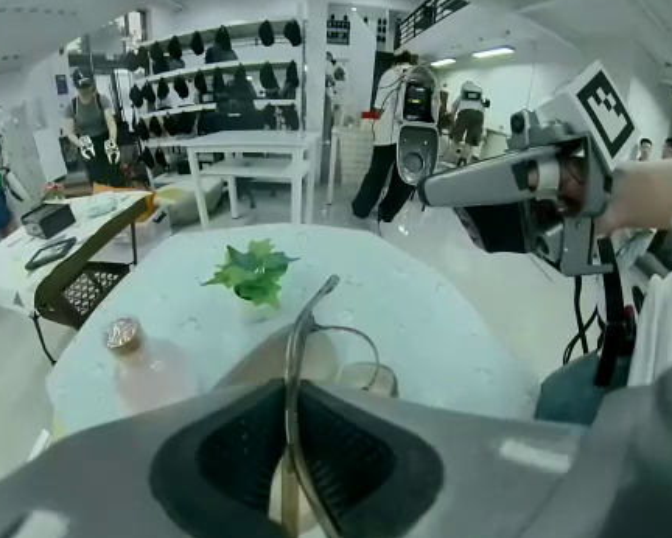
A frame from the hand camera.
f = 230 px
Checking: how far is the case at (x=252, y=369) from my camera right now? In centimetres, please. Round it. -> 17 cm.
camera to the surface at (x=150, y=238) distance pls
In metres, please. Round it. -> 1.37 m.
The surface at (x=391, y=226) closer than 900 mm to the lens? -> No.
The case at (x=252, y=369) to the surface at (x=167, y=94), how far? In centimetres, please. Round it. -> 300 cm.
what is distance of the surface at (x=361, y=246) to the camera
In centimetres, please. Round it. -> 47 cm.
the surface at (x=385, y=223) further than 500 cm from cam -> No.
